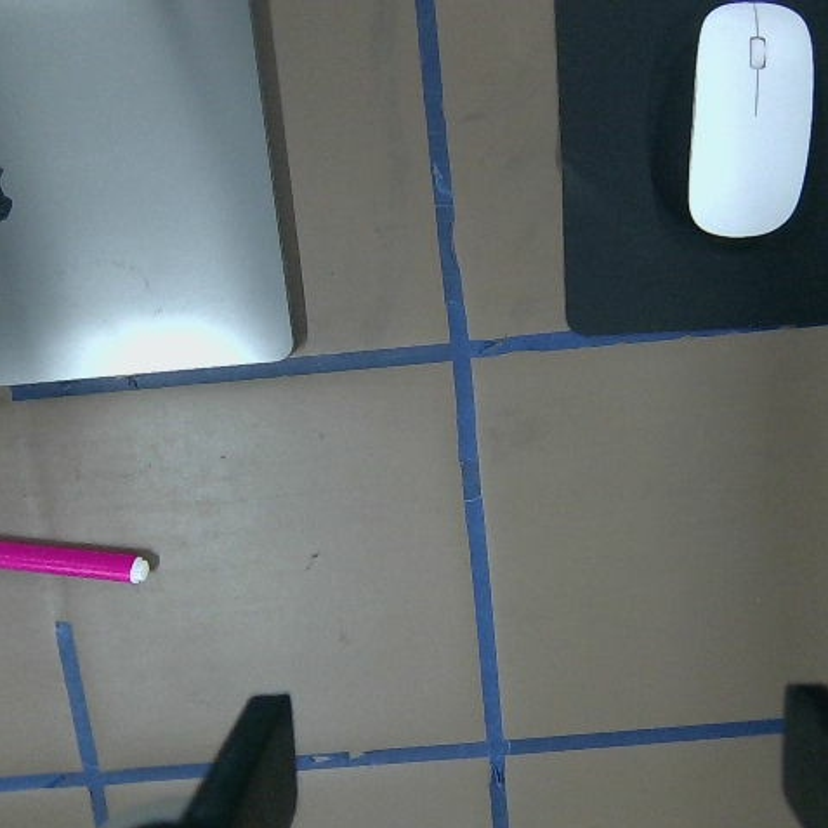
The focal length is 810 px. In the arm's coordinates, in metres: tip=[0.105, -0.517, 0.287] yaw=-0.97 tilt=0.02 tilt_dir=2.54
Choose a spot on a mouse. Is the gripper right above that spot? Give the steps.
Mouse: at (754, 65)
Going straight down, the gripper lands at: (504, 458)
Offset right in the image ≈ 0.125 m
Offset up in the image ≈ 0.197 m
Image right, in the arm's axes = (cos(yaw), sin(yaw)) = (cos(-0.97), sin(-0.97)) = (0.565, -0.825)
Image up, in the arm's axes = (-sin(yaw), cos(yaw)) = (0.825, 0.565)
Move = offset right * image right + offset up * image up = 0.125 * (0.565, -0.825) + 0.197 * (0.825, 0.565) = (0.233, 0.008) m
Target = tip + move = (0.105, -0.517) + (0.233, 0.008) = (0.338, -0.509) m
Distance to move = sqrt(0.233^2 + 0.008^2) = 0.233 m
Lined up (within 0.02 m)? 0.233 >= 0.02, so no
